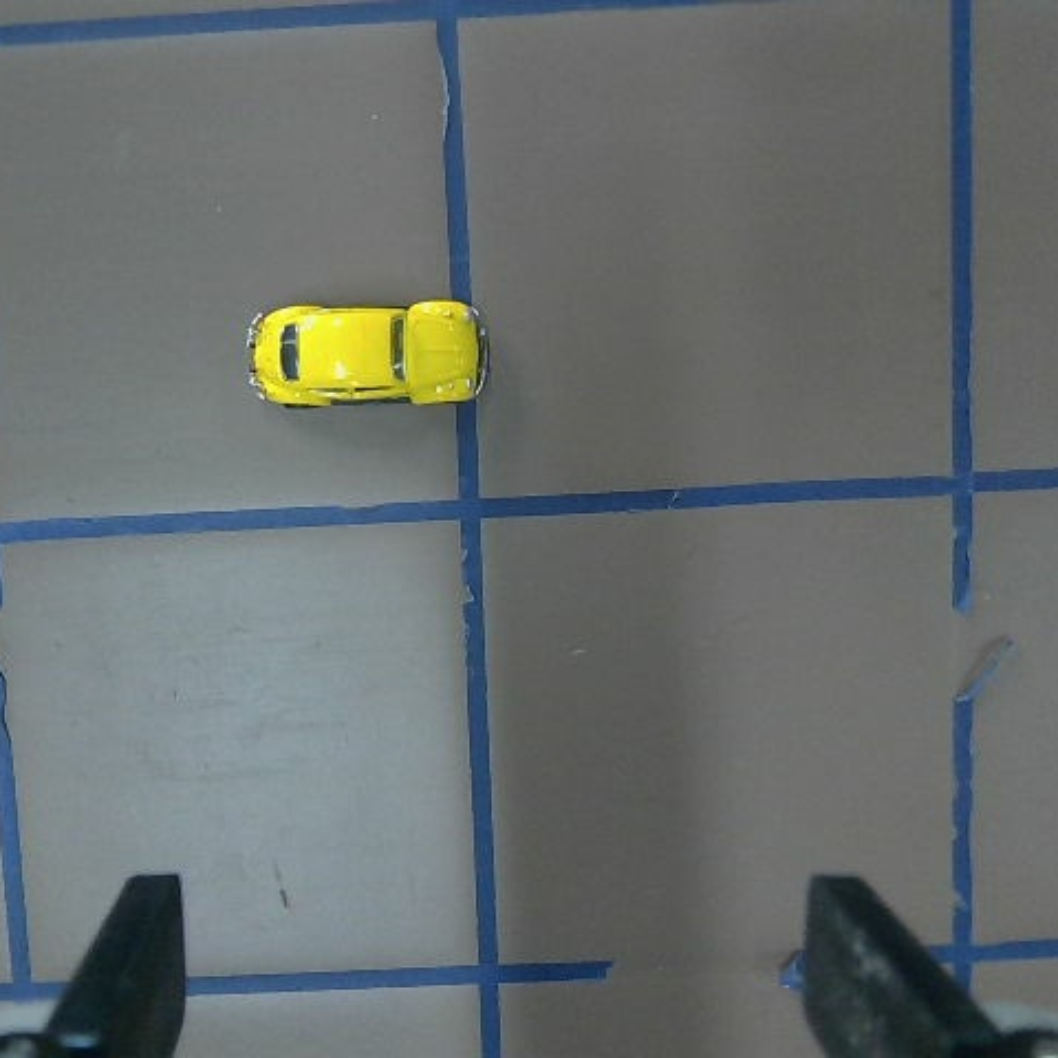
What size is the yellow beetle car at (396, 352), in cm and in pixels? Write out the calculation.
Real span ≈ 11.1 cm
Edges: (250, 357), (486, 350)
Span in pixels = √((486 - 250)² + (357 - 350)²) = 236 px
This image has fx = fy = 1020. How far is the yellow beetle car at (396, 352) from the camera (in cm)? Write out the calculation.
Distance = focal length · real span / span in pixels = 1020 · 11.1 / 236 = 48.0 cm
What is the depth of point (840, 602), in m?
0.508
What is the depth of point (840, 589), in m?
0.507
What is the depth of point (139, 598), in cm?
51.3
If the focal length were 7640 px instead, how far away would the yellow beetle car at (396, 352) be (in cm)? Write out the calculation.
Distance = focal length · real span / span in pixels = 7640 · 11.1 / 236 = 359.3 cm
